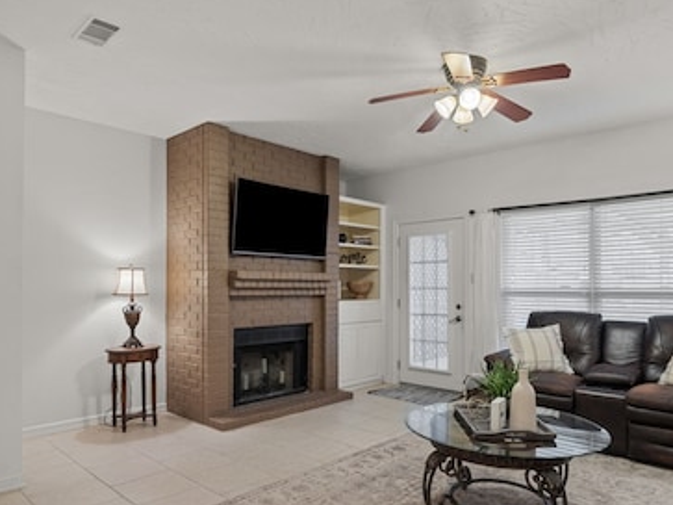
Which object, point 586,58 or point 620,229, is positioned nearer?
point 586,58

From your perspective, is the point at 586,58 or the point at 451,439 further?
the point at 586,58

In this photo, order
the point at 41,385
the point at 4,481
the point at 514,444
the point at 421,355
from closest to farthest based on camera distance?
the point at 514,444 < the point at 4,481 < the point at 41,385 < the point at 421,355

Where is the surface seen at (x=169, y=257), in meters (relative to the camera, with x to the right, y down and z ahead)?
(-1.63, 0.07, 4.88)

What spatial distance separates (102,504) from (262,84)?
9.62 ft

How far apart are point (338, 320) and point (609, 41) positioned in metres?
3.71

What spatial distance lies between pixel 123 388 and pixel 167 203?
1.81 m

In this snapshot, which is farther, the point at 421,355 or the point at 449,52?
the point at 421,355

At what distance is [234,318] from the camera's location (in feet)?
15.3

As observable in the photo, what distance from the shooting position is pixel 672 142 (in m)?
4.30

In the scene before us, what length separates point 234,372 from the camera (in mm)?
4698

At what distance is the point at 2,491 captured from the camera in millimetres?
2869

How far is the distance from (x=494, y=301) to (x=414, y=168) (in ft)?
6.41

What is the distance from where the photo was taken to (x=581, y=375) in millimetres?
4029

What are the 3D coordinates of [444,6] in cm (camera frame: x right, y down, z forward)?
(56, -126, 265)

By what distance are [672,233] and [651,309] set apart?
0.70 m

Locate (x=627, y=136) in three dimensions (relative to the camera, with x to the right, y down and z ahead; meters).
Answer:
(2.69, -1.04, 4.55)

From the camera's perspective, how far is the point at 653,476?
120 inches

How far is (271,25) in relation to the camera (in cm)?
288

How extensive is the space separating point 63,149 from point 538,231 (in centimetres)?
459

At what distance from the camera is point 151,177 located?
491 centimetres

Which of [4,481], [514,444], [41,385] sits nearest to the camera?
[514,444]

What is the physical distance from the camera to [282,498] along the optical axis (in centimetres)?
273
